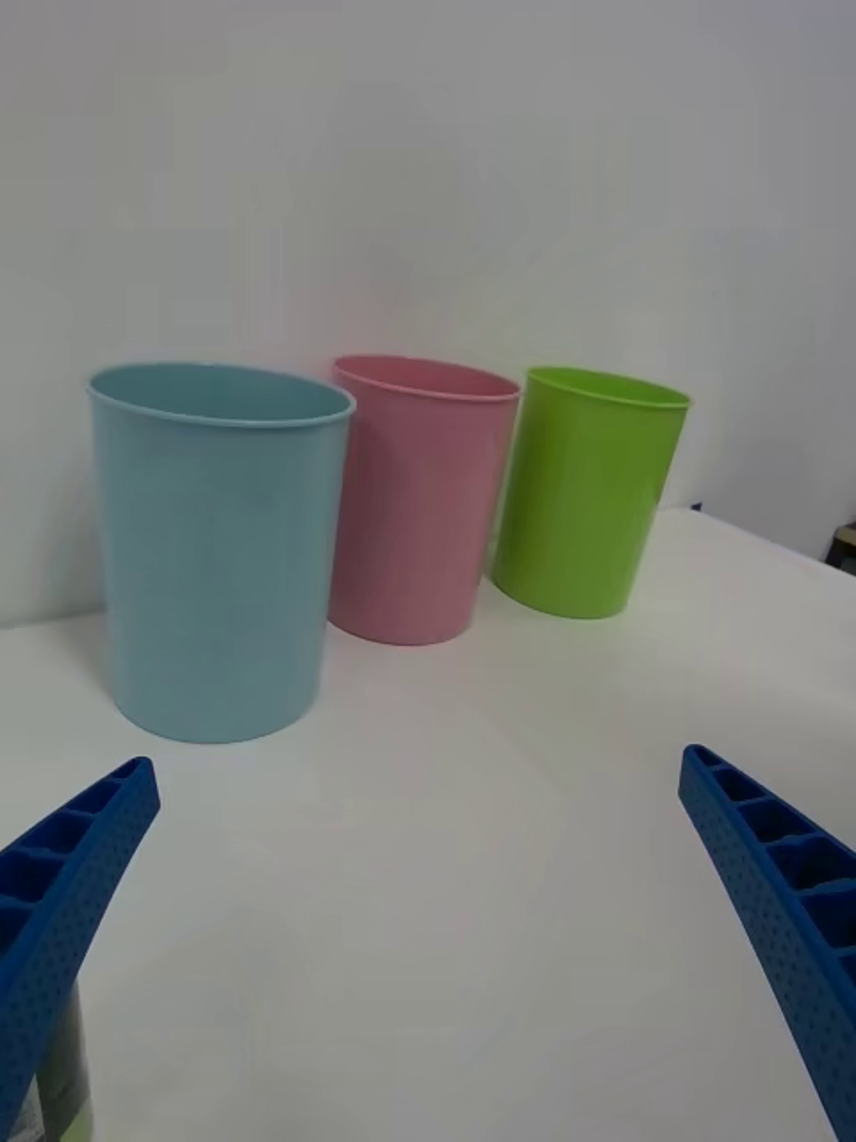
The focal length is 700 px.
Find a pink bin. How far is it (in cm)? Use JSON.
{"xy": [423, 470], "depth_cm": 54.3}
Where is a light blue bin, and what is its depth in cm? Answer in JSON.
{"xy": [218, 521], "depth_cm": 39.6}
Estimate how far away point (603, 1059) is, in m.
0.306
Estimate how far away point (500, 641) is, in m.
0.643
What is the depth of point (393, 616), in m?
0.600
